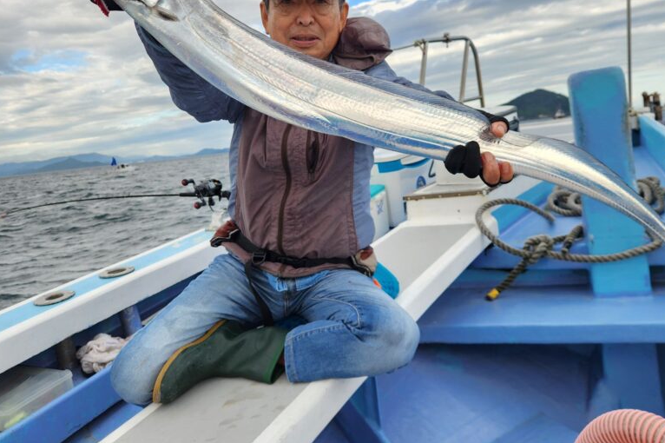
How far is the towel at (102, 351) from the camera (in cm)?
118.0
